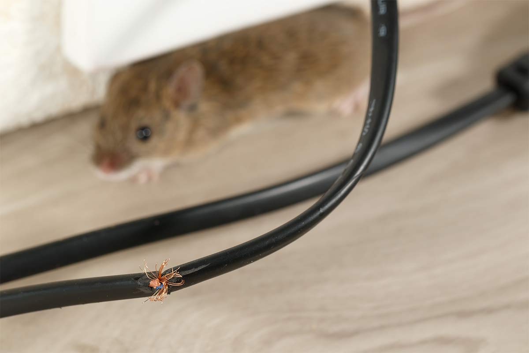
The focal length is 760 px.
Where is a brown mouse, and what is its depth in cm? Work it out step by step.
Position in the image: (230, 89)
Opposite edges: (94, 140), (370, 36)
Apparent size = sqrt((370 - 94)**2 + (140 - 36)**2) = 295 px
Physical size ~ 7.5 cm
Depth = focal length * physical size / apparent size = 760 * 7.5 / 295 = 19.3 cm
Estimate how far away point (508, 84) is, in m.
0.181
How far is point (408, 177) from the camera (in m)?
0.171
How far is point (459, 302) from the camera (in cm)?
14.9
